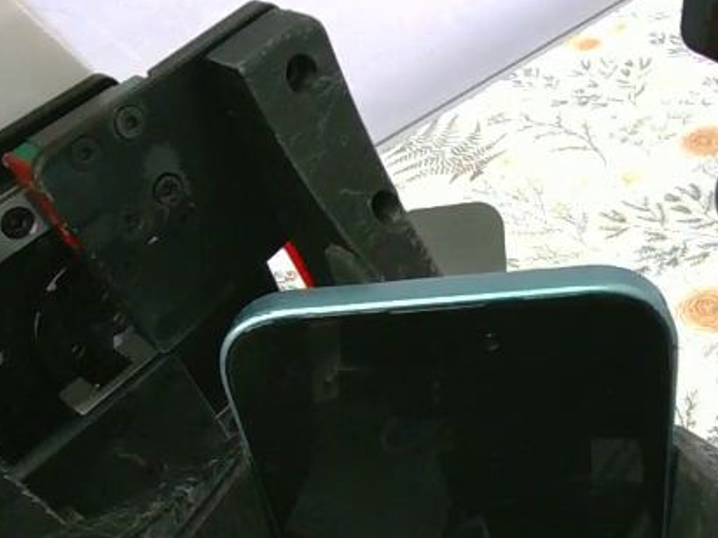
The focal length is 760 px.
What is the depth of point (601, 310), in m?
0.11
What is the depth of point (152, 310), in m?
0.15
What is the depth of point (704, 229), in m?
0.52
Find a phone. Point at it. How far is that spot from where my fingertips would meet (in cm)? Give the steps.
Where the fingertips would meet: pixel (466, 444), depth ≈ 14.9 cm
Phone: pixel (455, 402), depth ≈ 11.7 cm
Forward = object depth − fingertip depth = 11.7 − 14.9 = -3.2 cm
Right of the fingertips ≈ -0.2 cm
Down from the fingertips ≈ -1.0 cm
Straight-line distance = √(forward² + right² + down²) = √((-3.2)² + (-0.2)² + (-1.0)²) = 3.4 cm
